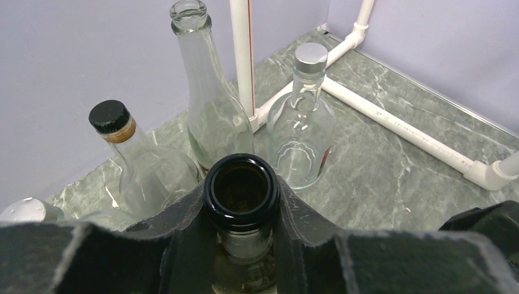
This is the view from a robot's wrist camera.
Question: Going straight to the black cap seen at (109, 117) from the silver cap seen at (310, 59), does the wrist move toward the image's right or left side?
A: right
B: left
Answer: B: left

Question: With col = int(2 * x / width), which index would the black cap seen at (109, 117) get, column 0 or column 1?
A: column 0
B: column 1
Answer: A: column 0

